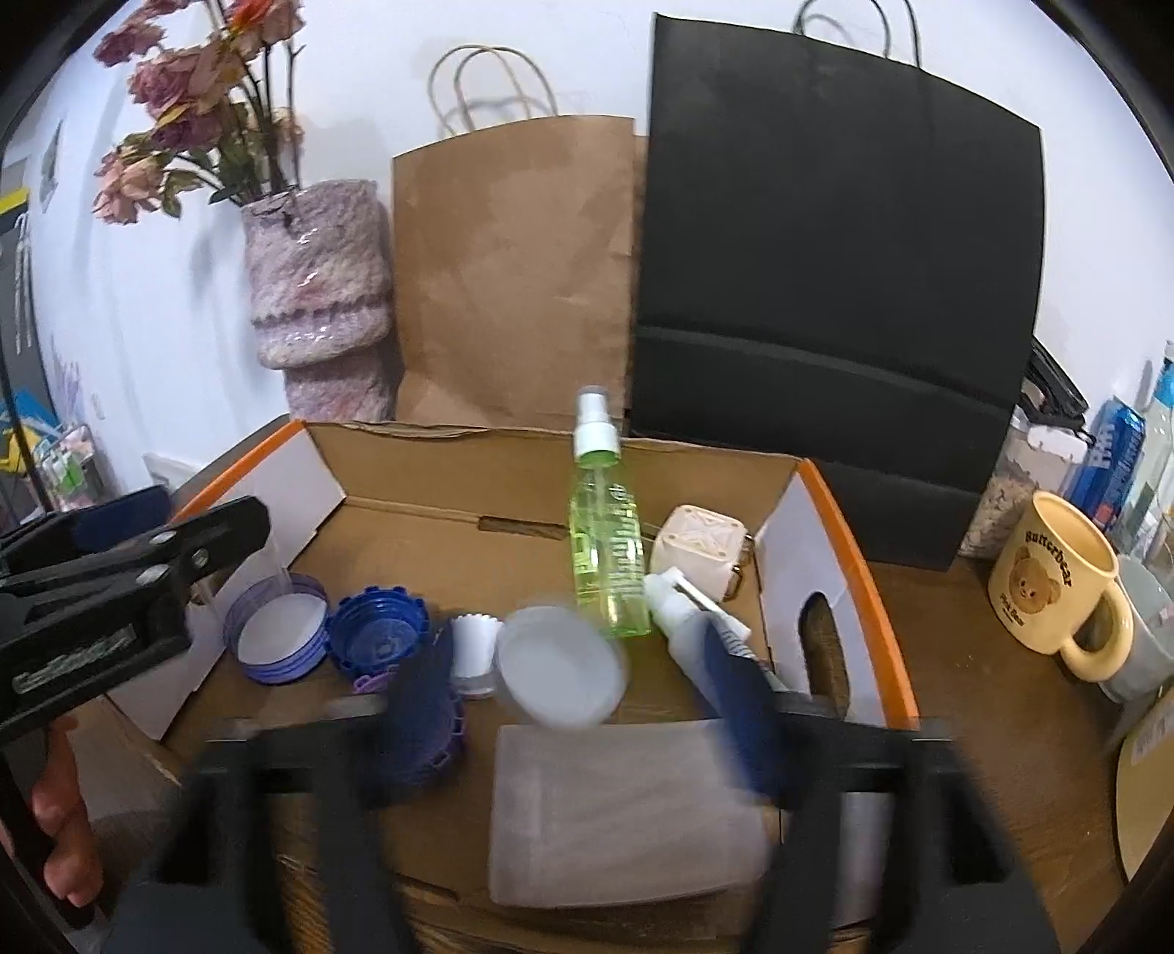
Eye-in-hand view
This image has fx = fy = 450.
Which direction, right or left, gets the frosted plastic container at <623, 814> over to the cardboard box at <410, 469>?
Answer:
left
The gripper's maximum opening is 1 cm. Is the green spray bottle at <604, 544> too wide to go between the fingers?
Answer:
yes
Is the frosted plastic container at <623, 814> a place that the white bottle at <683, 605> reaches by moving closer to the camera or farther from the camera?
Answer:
closer
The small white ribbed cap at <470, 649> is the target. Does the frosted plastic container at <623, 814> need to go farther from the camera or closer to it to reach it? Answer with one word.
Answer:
farther
